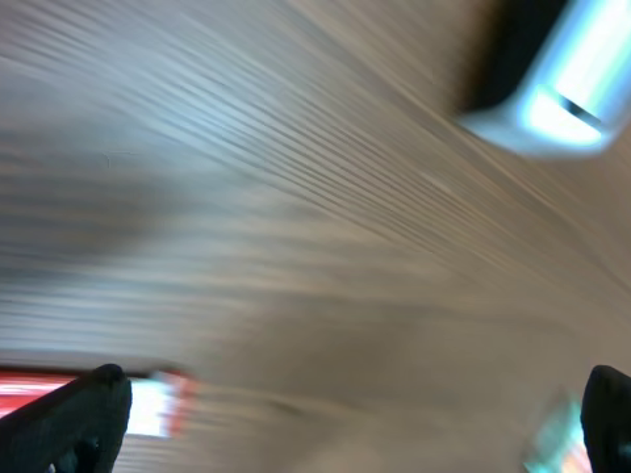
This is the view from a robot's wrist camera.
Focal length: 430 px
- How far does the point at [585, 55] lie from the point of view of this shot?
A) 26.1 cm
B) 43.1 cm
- A)
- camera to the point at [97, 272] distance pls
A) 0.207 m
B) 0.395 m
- A)
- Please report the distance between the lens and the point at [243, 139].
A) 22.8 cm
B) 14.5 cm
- A)
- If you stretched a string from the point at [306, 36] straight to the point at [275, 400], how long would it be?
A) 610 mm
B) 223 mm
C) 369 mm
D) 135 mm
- B)
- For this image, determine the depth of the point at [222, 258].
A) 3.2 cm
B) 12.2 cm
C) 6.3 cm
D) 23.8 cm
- D)
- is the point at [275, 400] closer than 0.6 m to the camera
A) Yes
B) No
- A)
